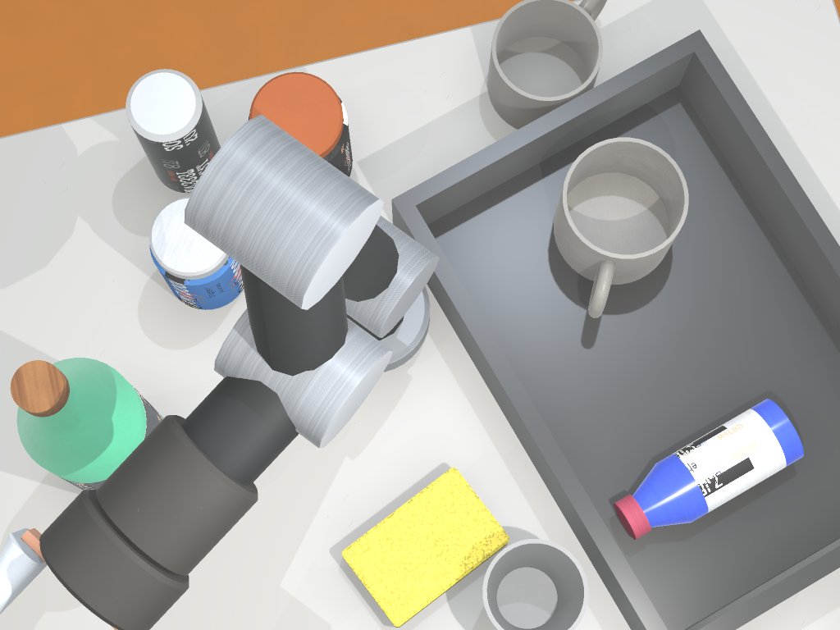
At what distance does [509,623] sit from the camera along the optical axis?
121.4cm

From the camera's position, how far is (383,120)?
4.255 feet

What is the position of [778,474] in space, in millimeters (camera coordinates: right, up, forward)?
(263, -117, 1238)

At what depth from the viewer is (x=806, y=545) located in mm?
1227

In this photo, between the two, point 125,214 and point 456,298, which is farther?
point 125,214

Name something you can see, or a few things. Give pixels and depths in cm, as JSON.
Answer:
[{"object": "bottle", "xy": [712, 470], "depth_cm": 118.9}, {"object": "sponge", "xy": [425, 547], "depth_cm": 120.2}]

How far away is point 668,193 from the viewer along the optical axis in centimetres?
124.7

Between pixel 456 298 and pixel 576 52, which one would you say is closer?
pixel 456 298

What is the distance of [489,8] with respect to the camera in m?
2.107

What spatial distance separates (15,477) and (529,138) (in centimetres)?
45.2

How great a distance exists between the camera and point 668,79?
1.264 m

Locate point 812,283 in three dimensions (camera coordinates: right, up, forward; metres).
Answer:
(0.292, 0.024, 1.254)

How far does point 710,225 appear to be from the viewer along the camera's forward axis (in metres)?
1.277

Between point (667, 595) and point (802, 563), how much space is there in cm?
9.9

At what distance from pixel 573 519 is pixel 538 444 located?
66mm

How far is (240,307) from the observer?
1266 millimetres

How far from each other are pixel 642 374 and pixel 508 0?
0.964m
